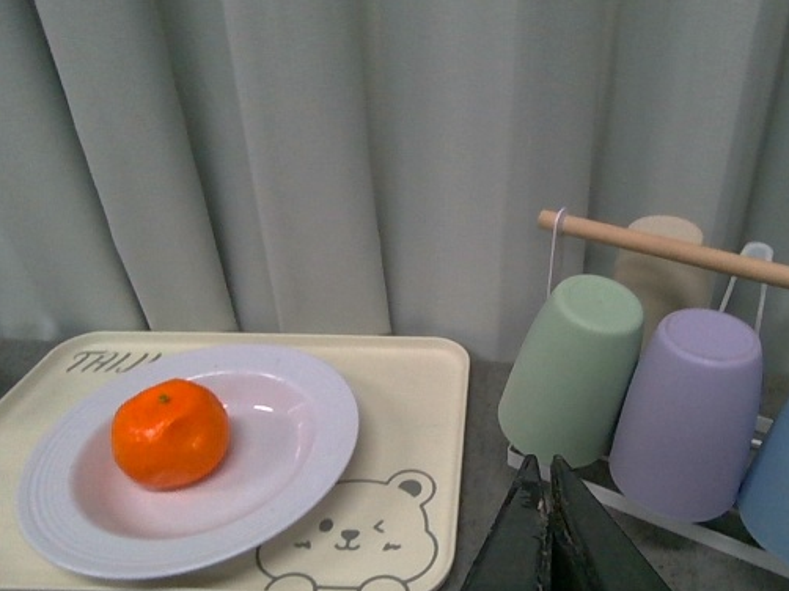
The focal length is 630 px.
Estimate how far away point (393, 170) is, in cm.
51.0
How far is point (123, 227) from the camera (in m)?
0.508
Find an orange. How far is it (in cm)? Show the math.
Location: (170, 429)
Endpoints: (146, 389), (193, 481)
Span in the image = √((193 - 146)² + (481 - 389)²) = 103 px
Physical span ≈ 7.2 cm
Depth = focal length · physical span / span in the image = 630 · 7.2 / 103 = 44.0 cm
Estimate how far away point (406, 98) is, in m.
0.472
